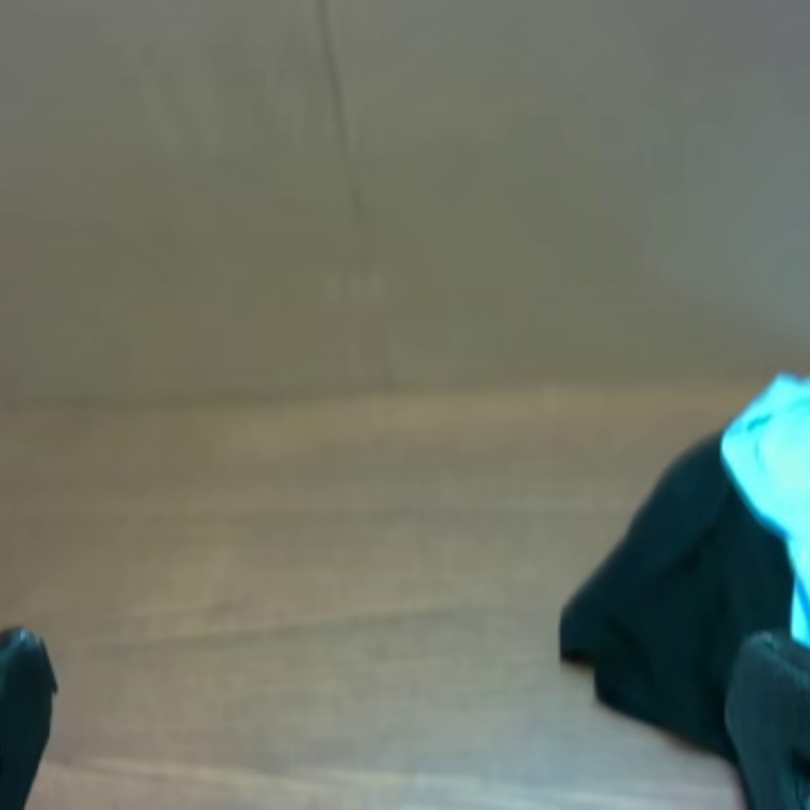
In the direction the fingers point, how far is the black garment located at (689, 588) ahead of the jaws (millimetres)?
315 millimetres
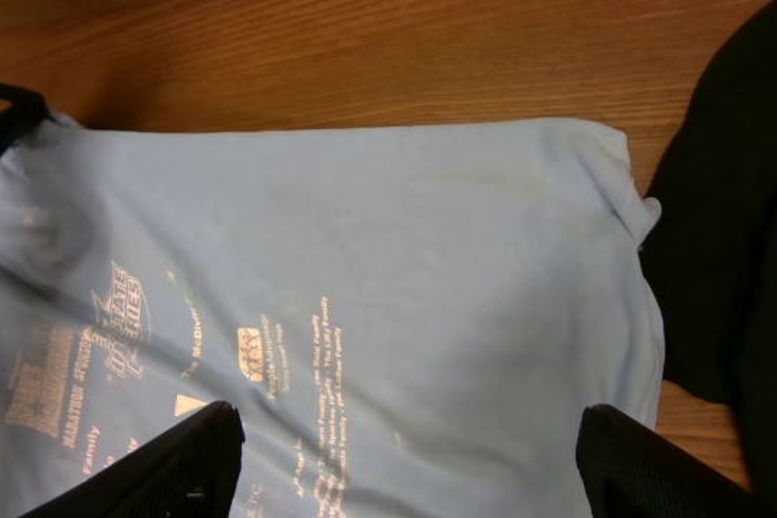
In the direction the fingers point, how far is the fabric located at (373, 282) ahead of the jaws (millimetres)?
245 millimetres
